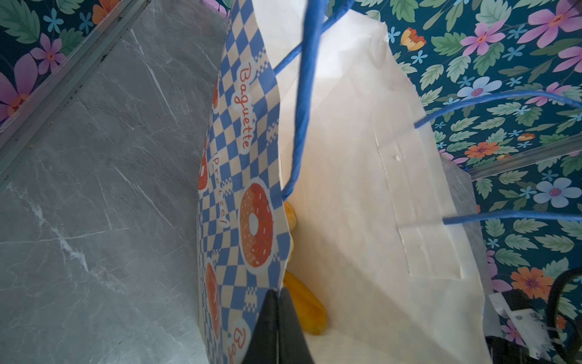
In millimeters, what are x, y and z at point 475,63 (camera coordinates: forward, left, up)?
(508, -490, 283)

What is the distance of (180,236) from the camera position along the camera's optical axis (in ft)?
1.018

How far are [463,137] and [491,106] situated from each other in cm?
13.4

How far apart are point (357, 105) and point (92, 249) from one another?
1.203 feet

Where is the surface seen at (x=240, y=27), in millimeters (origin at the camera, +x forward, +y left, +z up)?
(123, 24, 88)

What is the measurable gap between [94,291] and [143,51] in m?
0.378

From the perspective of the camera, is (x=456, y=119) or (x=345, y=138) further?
(x=456, y=119)

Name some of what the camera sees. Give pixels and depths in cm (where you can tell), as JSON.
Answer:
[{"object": "paper bag", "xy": [245, 158], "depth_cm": 11.6}, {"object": "yellow bread", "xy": [307, 302]}, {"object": "blue cord handle", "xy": [302, 110]}]

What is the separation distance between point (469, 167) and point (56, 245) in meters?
1.228

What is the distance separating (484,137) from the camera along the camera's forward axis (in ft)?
2.279

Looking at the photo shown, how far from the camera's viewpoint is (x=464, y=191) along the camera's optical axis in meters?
0.724

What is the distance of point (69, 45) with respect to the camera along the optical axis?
1.117 ft

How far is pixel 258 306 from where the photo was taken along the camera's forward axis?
9.0 cm

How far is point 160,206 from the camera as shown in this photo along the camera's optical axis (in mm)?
311

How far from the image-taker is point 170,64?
0.388m

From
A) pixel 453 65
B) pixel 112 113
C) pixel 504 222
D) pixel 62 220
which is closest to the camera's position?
pixel 62 220

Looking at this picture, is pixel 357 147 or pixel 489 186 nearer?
pixel 357 147

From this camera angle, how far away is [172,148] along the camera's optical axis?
34.3cm
